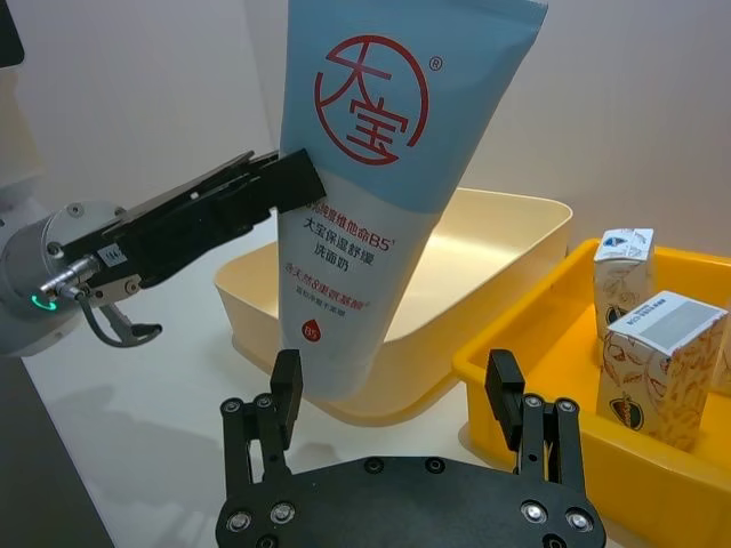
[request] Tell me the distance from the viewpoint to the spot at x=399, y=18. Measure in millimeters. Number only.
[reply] 128
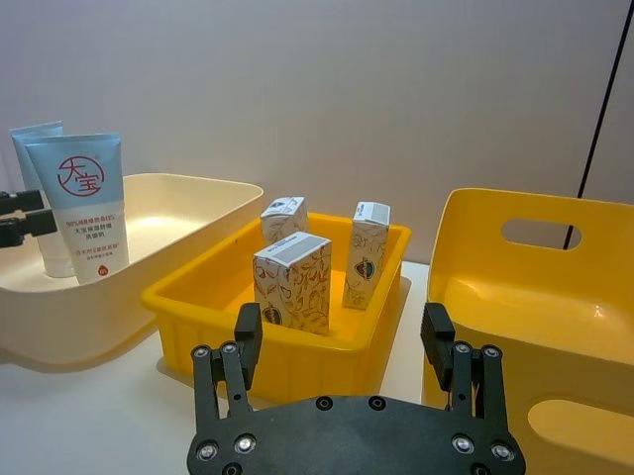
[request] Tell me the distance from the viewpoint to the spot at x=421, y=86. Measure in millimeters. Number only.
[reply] 452
